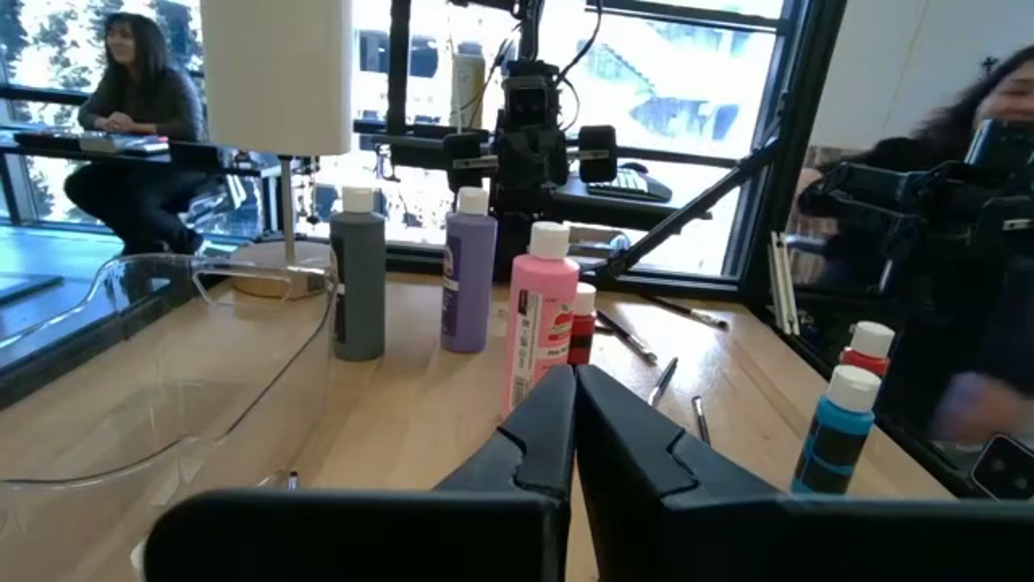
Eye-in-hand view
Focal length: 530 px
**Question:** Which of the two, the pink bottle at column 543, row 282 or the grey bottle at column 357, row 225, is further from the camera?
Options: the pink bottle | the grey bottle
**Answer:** the grey bottle

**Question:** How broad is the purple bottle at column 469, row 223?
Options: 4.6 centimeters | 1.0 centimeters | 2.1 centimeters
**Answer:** 4.6 centimeters

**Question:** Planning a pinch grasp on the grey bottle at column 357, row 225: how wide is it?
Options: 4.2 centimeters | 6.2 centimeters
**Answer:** 4.2 centimeters

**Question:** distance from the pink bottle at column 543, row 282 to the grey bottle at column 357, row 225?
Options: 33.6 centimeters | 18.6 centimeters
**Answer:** 18.6 centimeters

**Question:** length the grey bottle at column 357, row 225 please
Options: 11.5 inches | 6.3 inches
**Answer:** 6.3 inches

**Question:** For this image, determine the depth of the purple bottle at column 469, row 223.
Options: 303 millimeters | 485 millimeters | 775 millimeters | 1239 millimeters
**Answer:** 485 millimeters

